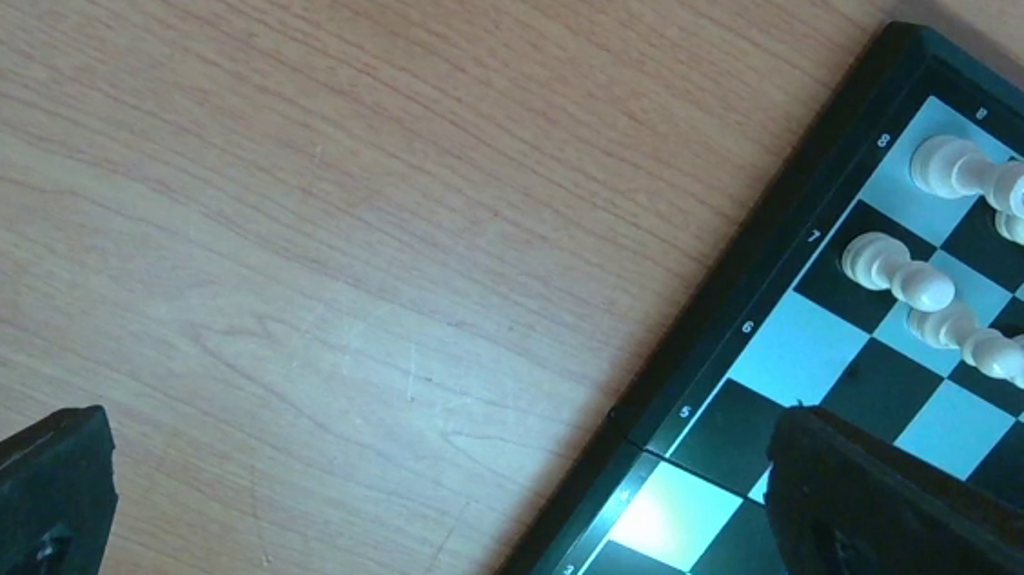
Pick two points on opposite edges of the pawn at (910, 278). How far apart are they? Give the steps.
Actual size ≈ 2.9 cm
Edges: (847, 246), (952, 299)
Size in pixels = √((952 - 847)² + (299 - 246)²) = 118 px
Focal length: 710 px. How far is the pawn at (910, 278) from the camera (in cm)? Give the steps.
Depth = focal length × actual size / size in pixels = 710 × 2.9 / 118 = 17.4 cm
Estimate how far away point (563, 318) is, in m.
0.217
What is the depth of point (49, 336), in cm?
20.5
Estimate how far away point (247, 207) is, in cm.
19.9
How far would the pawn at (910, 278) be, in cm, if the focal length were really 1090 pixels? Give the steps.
Depth = focal length × actual size / size in pixels = 1090 × 2.9 / 118 = 26.8 cm
